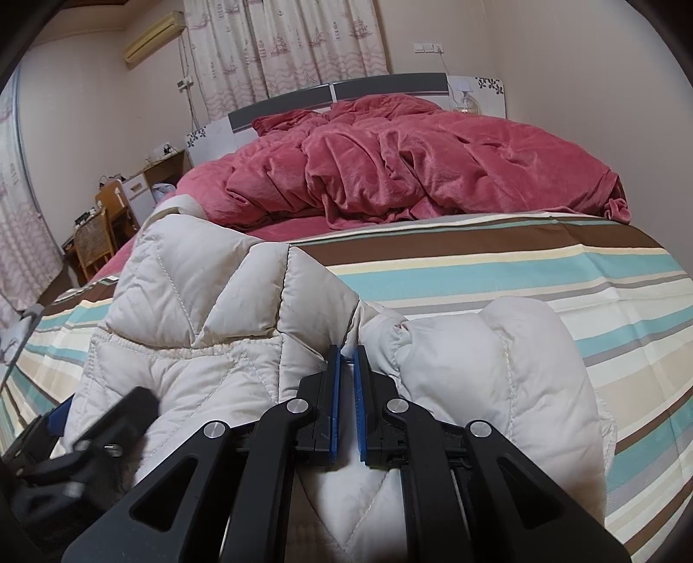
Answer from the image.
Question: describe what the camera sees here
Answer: A black gripper with blue-edged fingertips is at a puffy off-white quilted garment on a striped bed sheet, with a bunched-up reddish-pink duvet by the headboard and a desk and chair off to the left.

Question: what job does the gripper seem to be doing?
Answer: handling a quilted garment on a bed, maybe folding it

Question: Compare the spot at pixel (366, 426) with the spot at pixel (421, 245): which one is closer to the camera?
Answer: the spot at pixel (366, 426)

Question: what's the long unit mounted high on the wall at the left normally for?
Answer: cooling or heating the room

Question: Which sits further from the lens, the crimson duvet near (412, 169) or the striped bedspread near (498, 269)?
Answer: the crimson duvet

